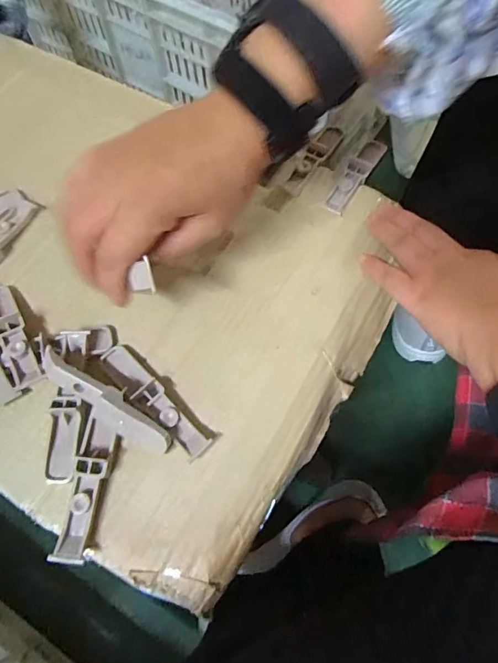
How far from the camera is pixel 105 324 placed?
0.323 metres

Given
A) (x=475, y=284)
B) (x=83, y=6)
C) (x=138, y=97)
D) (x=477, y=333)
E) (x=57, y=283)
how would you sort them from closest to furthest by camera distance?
(x=477, y=333), (x=475, y=284), (x=57, y=283), (x=138, y=97), (x=83, y=6)

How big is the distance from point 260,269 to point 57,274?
161 millimetres

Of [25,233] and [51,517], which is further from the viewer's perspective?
[25,233]

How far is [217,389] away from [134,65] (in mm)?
520

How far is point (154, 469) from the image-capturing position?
0.280 m

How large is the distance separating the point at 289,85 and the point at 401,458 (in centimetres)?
51.5

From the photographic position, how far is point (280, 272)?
13.33 inches

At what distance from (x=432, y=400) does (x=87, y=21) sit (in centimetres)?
68.7

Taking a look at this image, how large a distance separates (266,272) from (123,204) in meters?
0.137

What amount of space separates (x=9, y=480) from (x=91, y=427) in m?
0.062

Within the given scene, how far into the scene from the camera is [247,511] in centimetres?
27.2

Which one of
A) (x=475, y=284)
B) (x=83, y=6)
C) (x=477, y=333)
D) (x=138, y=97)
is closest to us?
(x=477, y=333)

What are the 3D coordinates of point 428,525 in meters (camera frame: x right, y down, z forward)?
(0.109, 0.118, 0.264)

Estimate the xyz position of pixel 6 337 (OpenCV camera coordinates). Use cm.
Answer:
(-16.8, 0.4, 30.1)

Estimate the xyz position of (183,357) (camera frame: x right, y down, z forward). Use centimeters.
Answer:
(-4.7, 1.9, 31.2)

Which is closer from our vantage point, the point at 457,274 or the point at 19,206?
the point at 457,274

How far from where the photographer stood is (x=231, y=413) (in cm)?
29.6

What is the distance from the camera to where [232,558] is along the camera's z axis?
264 millimetres

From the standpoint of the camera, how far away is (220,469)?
0.280m

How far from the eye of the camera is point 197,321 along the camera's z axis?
1.060 ft

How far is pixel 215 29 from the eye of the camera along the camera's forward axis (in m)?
0.458

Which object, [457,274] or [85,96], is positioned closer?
[457,274]
